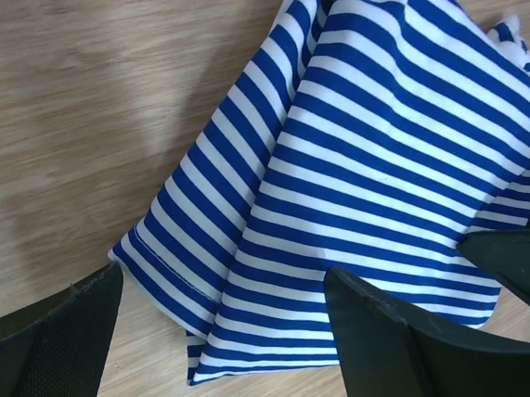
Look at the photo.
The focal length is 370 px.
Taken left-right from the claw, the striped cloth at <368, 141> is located 5.8 centimetres to the right.
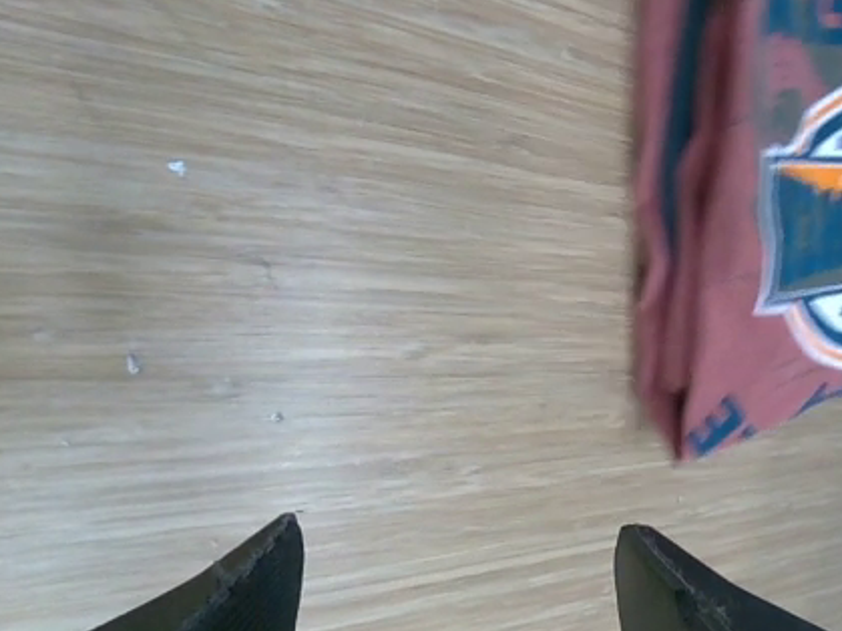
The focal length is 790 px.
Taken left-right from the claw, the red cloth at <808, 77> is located 13.7 centimetres to the right.
